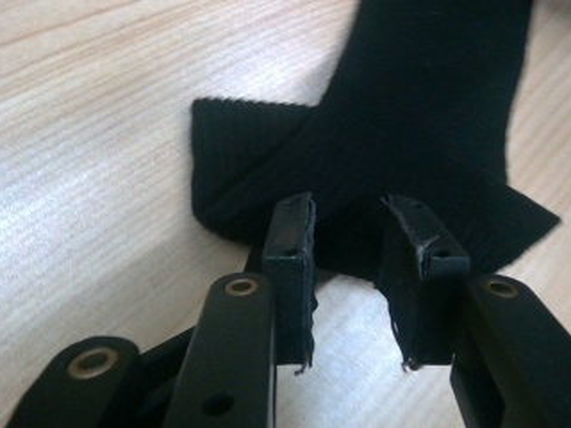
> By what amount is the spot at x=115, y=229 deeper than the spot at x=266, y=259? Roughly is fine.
4 centimeters
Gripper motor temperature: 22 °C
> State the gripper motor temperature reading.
22 °C
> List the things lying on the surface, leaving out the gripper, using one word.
Fabric
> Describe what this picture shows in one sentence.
A robot gripper with two dark fingers is positioned over a black piece of knitted fabric, possibly a sock, lying on a light wooden surface.
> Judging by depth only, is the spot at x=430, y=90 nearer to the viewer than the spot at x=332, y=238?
No
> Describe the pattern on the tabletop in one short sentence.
The tabletop has a pale, streaky wood grain.
